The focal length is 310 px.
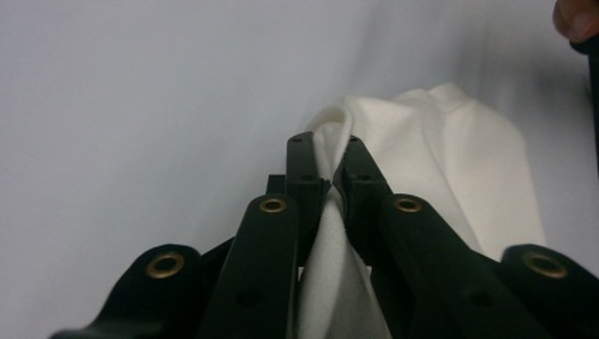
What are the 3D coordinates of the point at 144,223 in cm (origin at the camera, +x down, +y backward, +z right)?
(3.0, -16.7, -8.4)

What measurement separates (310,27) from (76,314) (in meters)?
0.238

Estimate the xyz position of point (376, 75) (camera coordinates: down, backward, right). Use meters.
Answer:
(-0.071, -0.231, 0.059)

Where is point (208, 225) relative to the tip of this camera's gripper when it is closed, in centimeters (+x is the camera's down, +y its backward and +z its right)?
(2.5, -5.8, -6.1)

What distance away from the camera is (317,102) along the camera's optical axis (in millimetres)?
215

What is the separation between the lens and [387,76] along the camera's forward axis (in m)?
0.232

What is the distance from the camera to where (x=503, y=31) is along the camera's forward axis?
270 mm

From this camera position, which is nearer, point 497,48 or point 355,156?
point 355,156

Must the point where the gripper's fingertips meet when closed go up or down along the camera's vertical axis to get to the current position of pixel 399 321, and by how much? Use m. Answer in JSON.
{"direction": "down", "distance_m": 0.027}

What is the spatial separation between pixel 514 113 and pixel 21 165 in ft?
1.088

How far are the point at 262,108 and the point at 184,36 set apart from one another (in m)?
0.084

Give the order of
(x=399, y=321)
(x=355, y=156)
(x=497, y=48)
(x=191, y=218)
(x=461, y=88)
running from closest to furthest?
1. (x=399, y=321)
2. (x=355, y=156)
3. (x=191, y=218)
4. (x=461, y=88)
5. (x=497, y=48)

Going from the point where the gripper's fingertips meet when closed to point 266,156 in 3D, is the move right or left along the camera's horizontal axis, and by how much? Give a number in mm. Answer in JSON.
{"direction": "left", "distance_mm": 31}

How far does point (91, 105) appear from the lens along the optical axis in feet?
0.635

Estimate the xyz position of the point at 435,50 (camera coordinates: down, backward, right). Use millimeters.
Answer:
(-98, -251, 114)

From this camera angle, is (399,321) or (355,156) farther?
(355,156)

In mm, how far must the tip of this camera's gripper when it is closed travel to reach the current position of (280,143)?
91

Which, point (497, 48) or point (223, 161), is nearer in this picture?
point (223, 161)

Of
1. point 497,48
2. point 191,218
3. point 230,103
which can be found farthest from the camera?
point 497,48

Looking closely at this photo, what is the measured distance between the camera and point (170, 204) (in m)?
0.173

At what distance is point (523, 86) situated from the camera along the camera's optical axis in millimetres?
246

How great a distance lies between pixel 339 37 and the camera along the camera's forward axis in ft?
0.800

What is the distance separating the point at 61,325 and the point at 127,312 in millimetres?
136

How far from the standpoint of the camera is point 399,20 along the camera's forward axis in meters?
0.261

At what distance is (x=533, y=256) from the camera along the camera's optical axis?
0.061 metres

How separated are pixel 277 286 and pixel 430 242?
0.032 meters

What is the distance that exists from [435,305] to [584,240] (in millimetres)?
220
